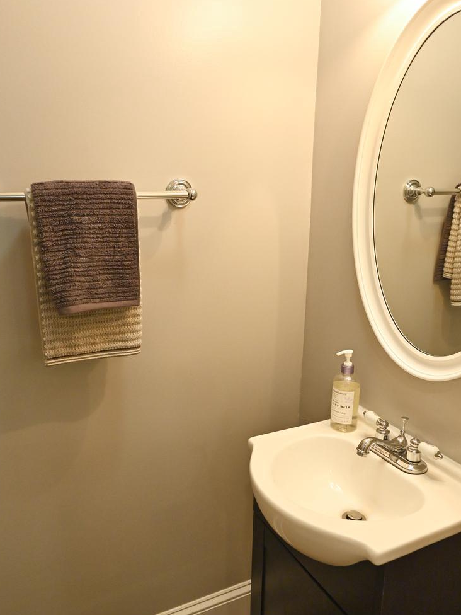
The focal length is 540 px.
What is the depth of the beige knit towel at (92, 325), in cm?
123.1
